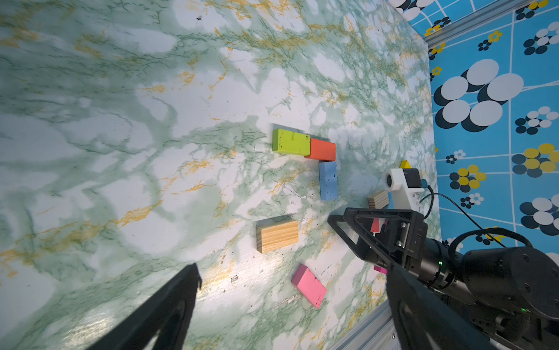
Depth aside, aligning with the pink block at (309, 286) needs a move of 1.2 inches right and 7.6 inches down.
Distance from the fingertips to the lime-green block at (290, 142): 8.0 inches.
In the pointing direction, the distance still to close between the jaws and the orange block at (323, 150) is 9.3 inches.
In camera coordinates, the pink block at (309, 286) has a depth of 11.4 inches.
The z-distance from the camera to the plain striped wooden block at (278, 235) is 10.4 inches.
